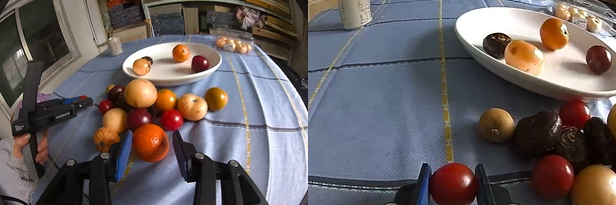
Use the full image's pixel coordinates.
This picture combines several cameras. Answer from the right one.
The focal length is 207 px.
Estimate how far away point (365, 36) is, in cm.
31.4
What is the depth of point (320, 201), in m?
0.123
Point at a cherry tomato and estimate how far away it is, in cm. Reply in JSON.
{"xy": [453, 186], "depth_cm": 10.7}
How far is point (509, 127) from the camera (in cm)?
15.5
